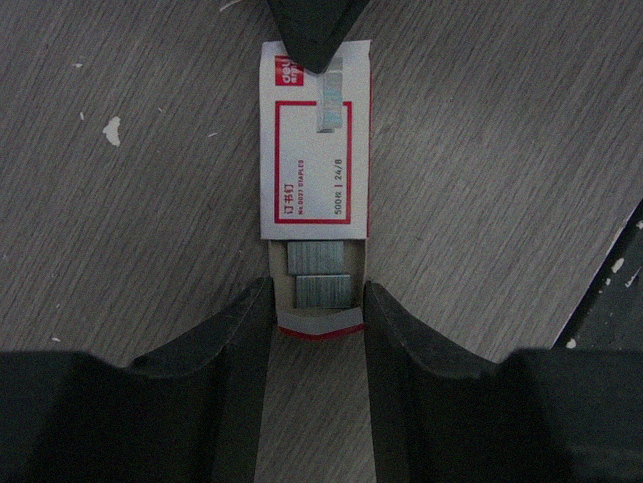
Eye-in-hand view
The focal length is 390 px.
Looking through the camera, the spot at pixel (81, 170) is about 6 inches away.
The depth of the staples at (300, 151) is 5 inches.
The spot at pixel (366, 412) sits 6 inches from the camera.
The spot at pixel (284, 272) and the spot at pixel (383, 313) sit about 2 inches from each other.
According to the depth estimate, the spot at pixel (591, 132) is 6 inches from the camera.
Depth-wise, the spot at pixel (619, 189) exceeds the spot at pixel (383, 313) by 2 inches.
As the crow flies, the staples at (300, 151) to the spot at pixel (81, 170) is 3 inches.
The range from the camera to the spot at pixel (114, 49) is 6 inches.
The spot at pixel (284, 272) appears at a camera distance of 6 inches.
